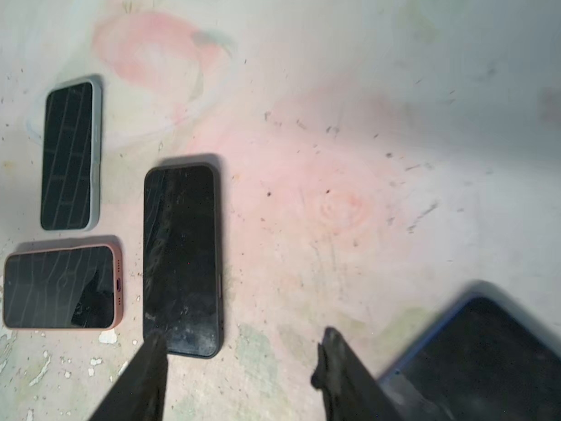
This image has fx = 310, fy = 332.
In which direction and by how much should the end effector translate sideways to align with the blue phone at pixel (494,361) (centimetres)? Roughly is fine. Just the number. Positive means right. 16
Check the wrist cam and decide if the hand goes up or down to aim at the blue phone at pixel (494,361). down
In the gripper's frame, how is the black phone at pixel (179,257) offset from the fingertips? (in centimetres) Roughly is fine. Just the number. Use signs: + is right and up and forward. (-5, -10, 15)
